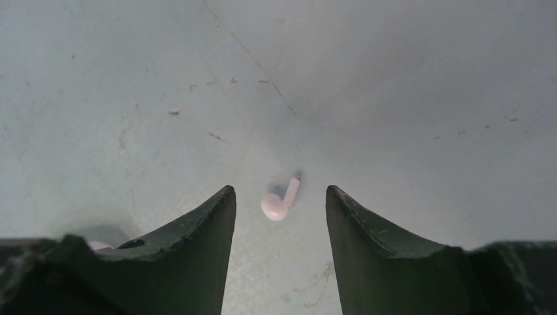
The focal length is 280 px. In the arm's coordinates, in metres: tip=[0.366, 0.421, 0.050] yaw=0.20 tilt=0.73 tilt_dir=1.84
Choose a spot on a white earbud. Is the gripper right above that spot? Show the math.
White earbud: at (275, 206)
Where the gripper would land: (283, 175)
Gap right in the image: about -0.006 m
Gap up in the image: about -0.018 m
Image right, in the arm's axes = (cos(yaw), sin(yaw)) = (cos(0.20), sin(0.20)) = (0.980, 0.199)
Image up, in the arm's axes = (-sin(yaw), cos(yaw)) = (-0.199, 0.980)
Move = gap right * image right + gap up * image up = -0.006 * (0.980, 0.199) + (-0.018) * (-0.199, 0.980) = (-0.002, -0.019) m
New position = tip + move = (0.366, 0.421) + (-0.002, -0.019) = (0.364, 0.402) m
Distance to move = sqrt((-0.002)^2 + (-0.019)^2) = 0.019 m
Lined up (within 0.02 m)? 0.019 < 0.02, so yes
